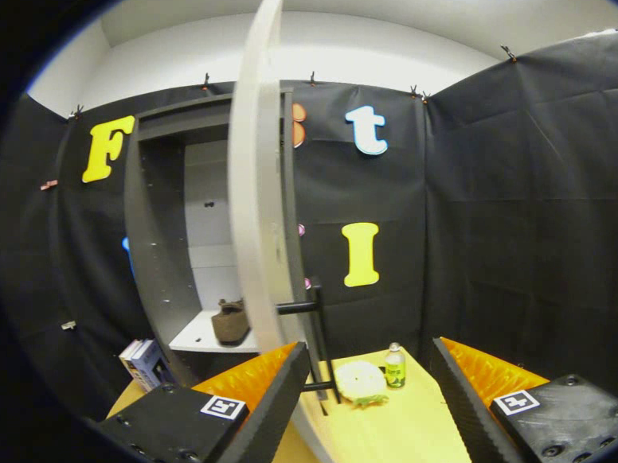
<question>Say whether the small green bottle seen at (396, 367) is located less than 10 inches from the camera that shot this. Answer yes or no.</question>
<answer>no</answer>
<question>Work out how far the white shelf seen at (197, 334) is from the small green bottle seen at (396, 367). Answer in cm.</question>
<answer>about 57.6 centimetres</answer>
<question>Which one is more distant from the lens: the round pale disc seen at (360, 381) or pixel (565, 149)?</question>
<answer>the round pale disc seen at (360, 381)</answer>
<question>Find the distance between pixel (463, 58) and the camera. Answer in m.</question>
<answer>about 1.064 metres</answer>
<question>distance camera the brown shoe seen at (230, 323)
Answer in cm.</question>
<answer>about 56.0 centimetres</answer>
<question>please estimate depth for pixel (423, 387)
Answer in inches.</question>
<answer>about 25.2 inches</answer>
